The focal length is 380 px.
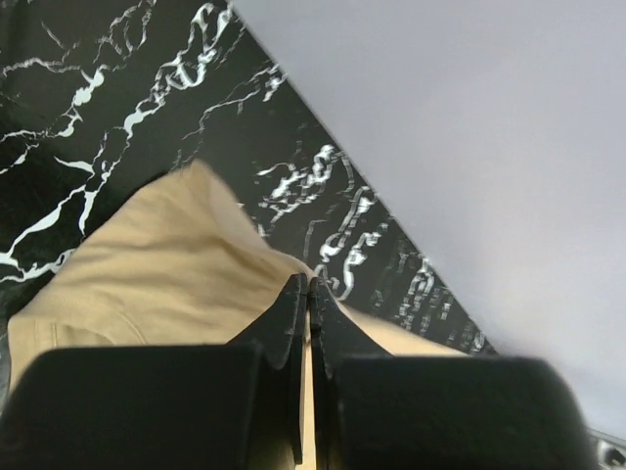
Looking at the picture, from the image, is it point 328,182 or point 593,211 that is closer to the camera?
point 593,211

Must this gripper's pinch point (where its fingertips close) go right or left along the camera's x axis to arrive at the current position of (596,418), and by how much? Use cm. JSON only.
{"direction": "right", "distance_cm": 2.4}

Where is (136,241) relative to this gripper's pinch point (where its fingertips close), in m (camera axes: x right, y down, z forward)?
(-0.126, -0.017, 0.123)

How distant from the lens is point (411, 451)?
31 mm

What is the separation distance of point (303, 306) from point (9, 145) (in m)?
0.229

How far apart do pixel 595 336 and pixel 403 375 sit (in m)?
0.585

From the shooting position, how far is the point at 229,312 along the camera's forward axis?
1.064 feet

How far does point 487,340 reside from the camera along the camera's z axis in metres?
0.676

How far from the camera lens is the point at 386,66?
29.8 cm

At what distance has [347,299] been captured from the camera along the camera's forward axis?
0.432m

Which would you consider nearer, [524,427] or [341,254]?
[524,427]

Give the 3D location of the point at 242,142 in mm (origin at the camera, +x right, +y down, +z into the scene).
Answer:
(-64, -85, 336)

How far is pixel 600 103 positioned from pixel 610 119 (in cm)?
1.5

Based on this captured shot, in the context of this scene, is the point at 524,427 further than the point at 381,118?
No

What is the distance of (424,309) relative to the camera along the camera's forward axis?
1.758 ft

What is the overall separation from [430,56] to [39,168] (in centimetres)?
27.4

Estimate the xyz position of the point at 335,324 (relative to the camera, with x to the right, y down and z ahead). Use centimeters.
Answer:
(0.5, 2.2, 9.6)

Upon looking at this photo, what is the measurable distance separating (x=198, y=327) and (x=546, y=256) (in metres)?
0.354

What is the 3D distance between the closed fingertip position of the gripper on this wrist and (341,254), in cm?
27.7

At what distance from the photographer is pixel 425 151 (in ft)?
1.171

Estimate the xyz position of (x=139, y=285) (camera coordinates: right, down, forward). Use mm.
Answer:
(-127, 34, 276)

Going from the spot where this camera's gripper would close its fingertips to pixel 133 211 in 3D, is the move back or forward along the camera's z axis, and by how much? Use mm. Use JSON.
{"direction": "forward", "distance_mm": 123}

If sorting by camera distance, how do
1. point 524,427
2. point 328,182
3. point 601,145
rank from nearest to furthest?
point 524,427
point 601,145
point 328,182

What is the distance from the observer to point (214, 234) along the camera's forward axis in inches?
12.19

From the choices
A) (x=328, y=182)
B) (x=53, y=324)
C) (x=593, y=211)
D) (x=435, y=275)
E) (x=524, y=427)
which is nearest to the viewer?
(x=524, y=427)

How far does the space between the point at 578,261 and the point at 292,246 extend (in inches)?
11.29

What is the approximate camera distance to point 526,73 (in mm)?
247
